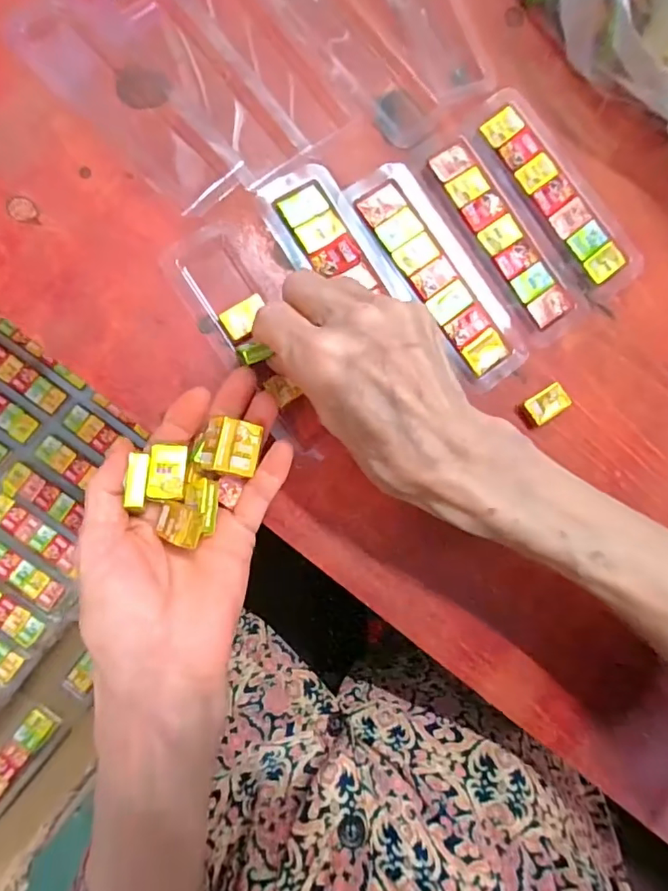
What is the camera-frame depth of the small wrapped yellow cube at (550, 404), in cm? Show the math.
Opposite edges: (529, 416), (566, 392)
Physical span across the view ≈ 2.6 cm
Span in the image = √((566 − 529)² + (416 − 392)²) = 44 px
Focal length ≈ 520 px
Depth = focal length × physical span / span in the image = 520 × 2.6 / 44 = 30.7 cm
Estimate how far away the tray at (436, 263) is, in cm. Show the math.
Opposite edges: (370, 175), (507, 375)
Physical span across the view ≈ 13.9 cm
Span in the image = √((507 − 370)² + (375 − 175)²) = 242 px
Depth = focal length × physical span / span in the image = 520 × 13.9 / 242 = 29.9 cm
